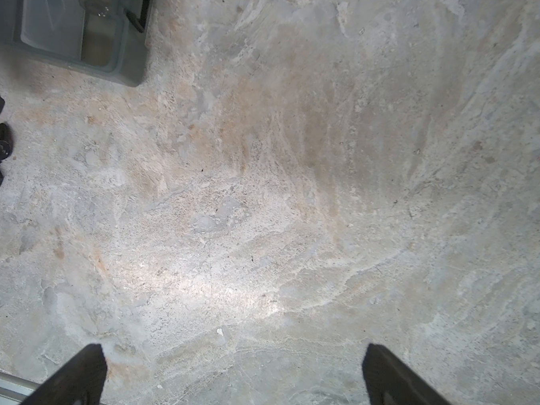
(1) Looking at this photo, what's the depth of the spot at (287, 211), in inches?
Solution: 9.1 inches
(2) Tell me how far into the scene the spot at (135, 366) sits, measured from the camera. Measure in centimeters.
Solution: 24.3 centimeters
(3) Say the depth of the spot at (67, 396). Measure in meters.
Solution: 0.065 meters
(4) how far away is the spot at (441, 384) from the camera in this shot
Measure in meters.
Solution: 0.243 meters
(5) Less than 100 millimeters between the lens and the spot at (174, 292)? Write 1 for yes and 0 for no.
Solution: 0
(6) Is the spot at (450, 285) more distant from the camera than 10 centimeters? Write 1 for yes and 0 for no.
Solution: 1
